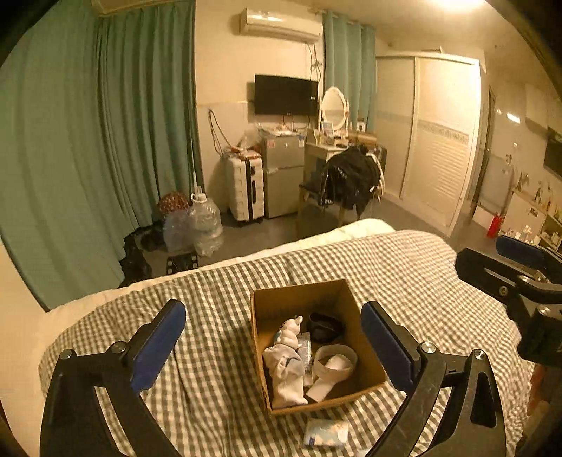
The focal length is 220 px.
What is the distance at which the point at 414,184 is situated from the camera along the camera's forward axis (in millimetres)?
2196

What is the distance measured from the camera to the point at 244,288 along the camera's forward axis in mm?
508

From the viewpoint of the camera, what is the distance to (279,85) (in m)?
1.785

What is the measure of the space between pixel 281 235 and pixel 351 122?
1732 mm

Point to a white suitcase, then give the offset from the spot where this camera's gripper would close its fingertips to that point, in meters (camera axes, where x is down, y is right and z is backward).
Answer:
(245,187), offset (-0.499, -0.235, -1.722)

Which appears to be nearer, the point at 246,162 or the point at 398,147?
the point at 246,162

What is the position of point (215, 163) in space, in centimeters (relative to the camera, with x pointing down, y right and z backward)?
(-78.3, -57.9, -203.6)

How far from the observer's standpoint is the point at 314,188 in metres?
1.637

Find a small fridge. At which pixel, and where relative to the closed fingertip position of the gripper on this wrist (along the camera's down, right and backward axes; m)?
[282, 175], offset (-0.651, 0.098, -1.851)

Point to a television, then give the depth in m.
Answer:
(286, 94), 1.870 m

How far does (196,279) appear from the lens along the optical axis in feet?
1.730

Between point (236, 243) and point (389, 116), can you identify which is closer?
point (236, 243)

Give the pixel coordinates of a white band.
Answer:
(334, 362)

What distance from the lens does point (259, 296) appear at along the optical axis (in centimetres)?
39.2

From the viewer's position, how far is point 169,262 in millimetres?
1623

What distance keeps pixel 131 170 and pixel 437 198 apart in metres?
3.304

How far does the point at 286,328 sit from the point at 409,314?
0.326m

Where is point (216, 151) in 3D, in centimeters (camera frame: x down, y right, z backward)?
(-89.3, -55.5, -198.2)

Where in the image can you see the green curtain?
(87, 158)

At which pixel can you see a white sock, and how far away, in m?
(284, 372), 0.304 m

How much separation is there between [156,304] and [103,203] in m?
1.459

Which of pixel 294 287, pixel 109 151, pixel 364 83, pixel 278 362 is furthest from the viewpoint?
pixel 364 83

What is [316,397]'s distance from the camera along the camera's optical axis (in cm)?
30.3
